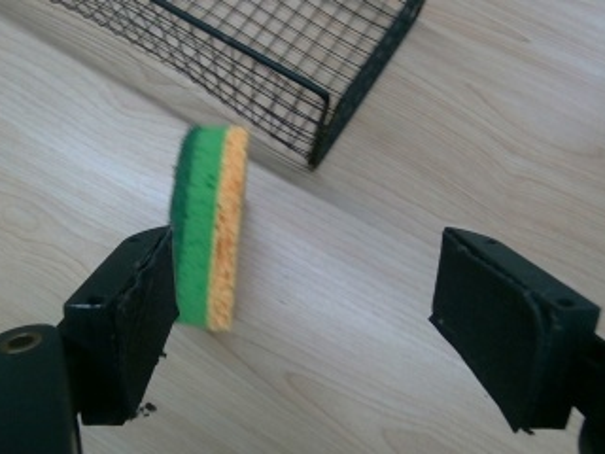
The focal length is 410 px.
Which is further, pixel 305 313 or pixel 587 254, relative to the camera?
pixel 587 254

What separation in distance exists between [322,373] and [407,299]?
65mm

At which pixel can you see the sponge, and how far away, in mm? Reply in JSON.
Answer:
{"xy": [210, 227], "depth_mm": 143}

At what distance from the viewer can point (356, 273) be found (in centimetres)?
24.7

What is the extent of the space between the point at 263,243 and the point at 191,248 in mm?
105

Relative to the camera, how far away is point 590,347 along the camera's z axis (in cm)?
7.0

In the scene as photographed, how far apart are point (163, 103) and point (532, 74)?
254mm

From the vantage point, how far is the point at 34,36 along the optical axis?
0.885 feet

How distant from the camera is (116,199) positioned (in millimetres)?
245

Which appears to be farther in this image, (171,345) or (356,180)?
(356,180)

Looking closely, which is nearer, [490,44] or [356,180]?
[356,180]

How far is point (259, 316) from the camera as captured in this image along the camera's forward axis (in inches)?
9.25

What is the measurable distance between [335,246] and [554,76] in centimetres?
20.1

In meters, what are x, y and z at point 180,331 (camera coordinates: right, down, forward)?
(-0.069, 0.059, 0.228)

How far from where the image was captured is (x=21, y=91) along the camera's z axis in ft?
0.847

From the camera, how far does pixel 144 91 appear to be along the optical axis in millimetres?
266

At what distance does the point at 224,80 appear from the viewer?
10.67 inches

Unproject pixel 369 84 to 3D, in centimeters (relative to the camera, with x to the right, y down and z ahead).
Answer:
(4.5, -9.6, 28.1)
